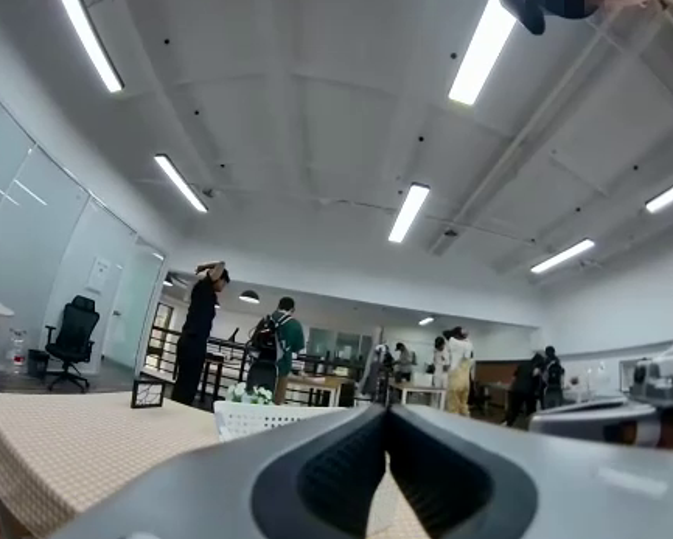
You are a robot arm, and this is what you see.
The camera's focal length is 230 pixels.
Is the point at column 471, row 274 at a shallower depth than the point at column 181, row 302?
Yes.

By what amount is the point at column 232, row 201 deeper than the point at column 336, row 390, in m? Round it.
~1.7 metres.

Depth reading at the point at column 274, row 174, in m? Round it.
~3.6 metres.

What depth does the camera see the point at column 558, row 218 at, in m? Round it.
~2.5 metres.

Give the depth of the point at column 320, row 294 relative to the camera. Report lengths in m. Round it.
~4.0 metres.

